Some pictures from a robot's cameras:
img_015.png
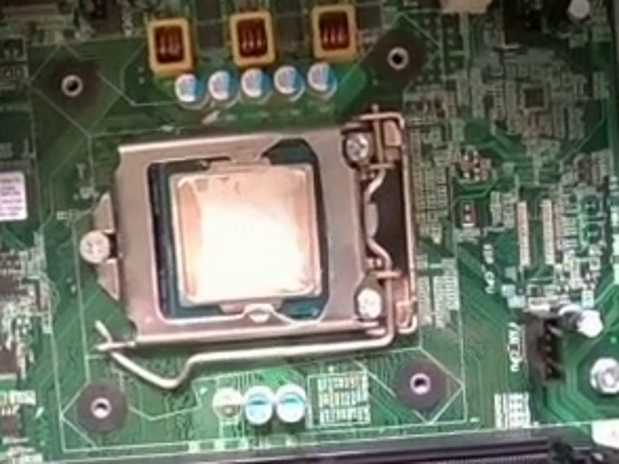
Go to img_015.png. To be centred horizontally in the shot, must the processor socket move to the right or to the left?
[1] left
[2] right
[2]
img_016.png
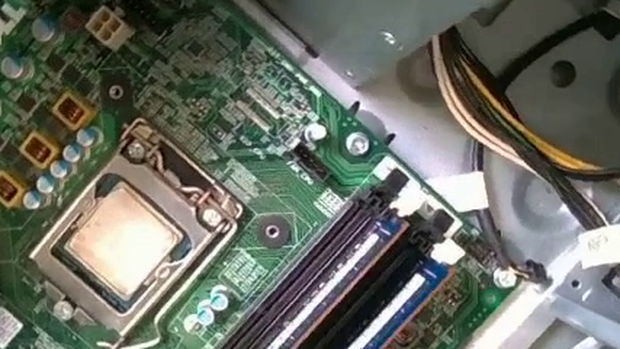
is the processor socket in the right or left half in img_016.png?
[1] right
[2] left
[2]
